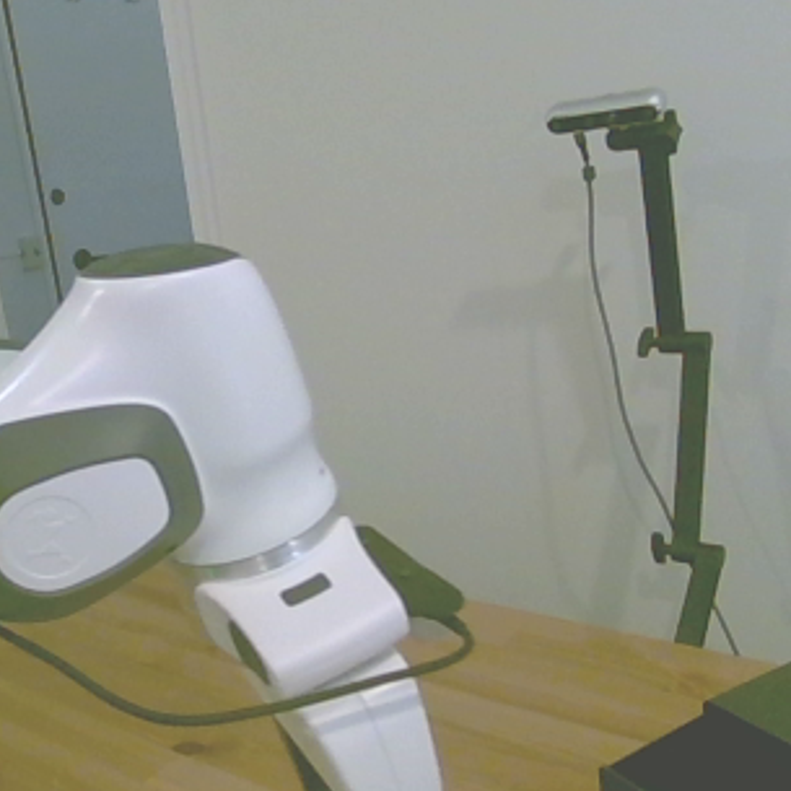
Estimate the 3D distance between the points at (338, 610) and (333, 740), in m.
0.05
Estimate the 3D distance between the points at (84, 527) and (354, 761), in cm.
14.6
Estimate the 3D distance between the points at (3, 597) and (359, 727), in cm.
15.3
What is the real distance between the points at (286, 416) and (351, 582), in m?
0.08
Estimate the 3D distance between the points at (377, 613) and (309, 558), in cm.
4.3
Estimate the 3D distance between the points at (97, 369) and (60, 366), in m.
0.01
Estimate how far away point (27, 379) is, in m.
0.41
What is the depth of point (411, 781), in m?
0.43
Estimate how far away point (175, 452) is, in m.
0.41
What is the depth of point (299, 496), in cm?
44.8
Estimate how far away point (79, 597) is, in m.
0.40
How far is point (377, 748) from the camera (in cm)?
42.1
